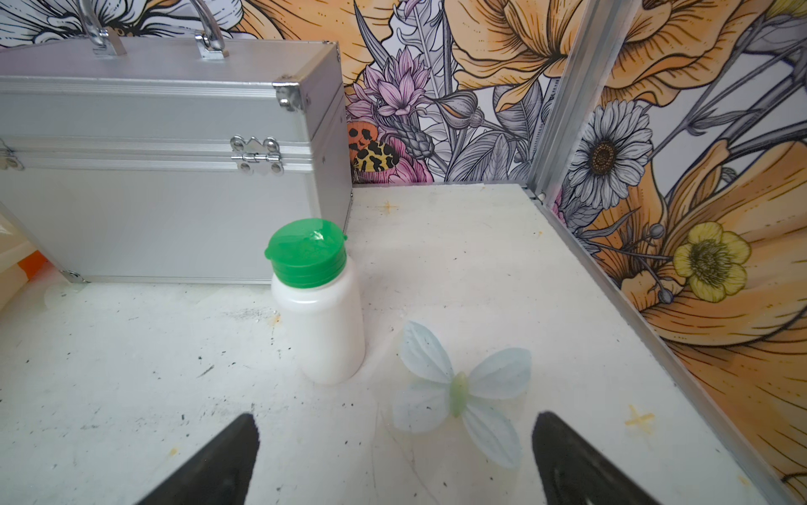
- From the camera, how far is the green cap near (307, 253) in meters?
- 0.147 m.
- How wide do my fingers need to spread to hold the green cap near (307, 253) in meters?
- 0.040 m.
